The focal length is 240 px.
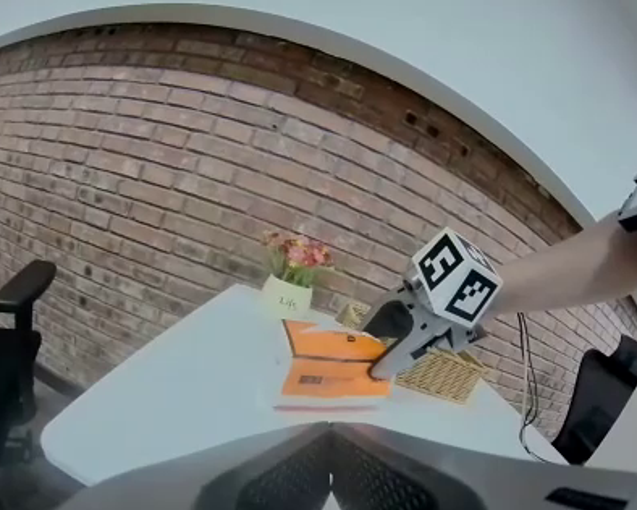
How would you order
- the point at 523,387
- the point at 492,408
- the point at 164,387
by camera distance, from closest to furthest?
the point at 164,387 → the point at 492,408 → the point at 523,387

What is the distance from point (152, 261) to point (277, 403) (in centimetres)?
63.7

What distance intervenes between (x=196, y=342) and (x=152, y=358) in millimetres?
76

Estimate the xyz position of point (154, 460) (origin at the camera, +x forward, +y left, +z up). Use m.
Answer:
(0.130, 0.135, -0.153)

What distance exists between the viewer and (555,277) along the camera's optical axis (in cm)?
19.8

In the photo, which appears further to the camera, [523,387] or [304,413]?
[523,387]

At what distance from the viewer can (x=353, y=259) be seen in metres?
0.696

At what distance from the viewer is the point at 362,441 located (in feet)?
0.249

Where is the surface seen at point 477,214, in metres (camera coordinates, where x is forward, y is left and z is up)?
(0.703, -0.501, 0.147)

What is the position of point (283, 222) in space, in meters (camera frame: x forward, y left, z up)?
(0.678, 0.095, 0.090)

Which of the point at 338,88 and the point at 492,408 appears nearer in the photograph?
the point at 492,408

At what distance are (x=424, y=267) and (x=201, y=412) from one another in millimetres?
288

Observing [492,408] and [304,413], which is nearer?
[304,413]

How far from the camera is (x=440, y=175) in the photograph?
0.688m

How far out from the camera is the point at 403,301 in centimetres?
30.5

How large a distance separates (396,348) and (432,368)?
0.203 metres

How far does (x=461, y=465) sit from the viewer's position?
0.155 ft

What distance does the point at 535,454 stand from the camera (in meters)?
0.259

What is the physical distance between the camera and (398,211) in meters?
0.690

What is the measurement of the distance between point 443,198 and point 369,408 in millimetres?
637

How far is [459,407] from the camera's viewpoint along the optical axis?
1.249ft

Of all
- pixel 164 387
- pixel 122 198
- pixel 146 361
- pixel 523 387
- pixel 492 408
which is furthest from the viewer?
pixel 523 387

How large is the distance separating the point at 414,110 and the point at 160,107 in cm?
73.5
